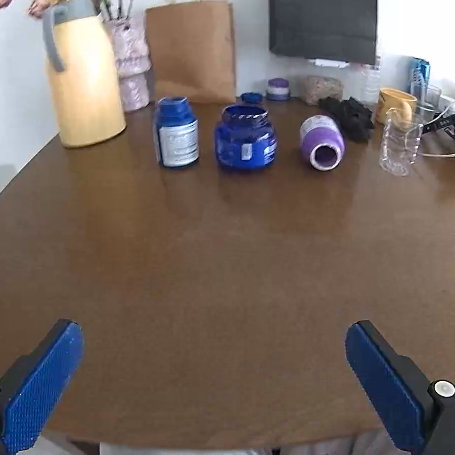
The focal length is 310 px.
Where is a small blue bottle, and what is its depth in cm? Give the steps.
Position in the image: (174, 121)
Opposite edges: (153, 133), (197, 131)
Apparent size = sqrt((197 - 153)^2 + (133 - 131)^2) = 44 px
Actual size: about 6.2 cm
Depth = focal length * actual size / apparent size = 310 * 6.2 / 44 = 43.7 cm
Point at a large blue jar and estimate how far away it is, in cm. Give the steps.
Position in the image: (244, 134)
Opposite edges: (214, 137), (275, 137)
Apparent size = 275 - 214 = 61 px
Actual size: about 8.4 cm
Depth = focal length * actual size / apparent size = 310 * 8.4 / 61 = 42.7 cm
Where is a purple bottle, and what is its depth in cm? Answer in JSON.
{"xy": [320, 139], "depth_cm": 39.4}
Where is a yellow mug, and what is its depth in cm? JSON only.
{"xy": [391, 98], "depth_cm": 56.0}
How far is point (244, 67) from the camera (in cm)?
72.9
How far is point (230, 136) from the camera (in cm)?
40.1
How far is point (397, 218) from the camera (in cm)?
33.9
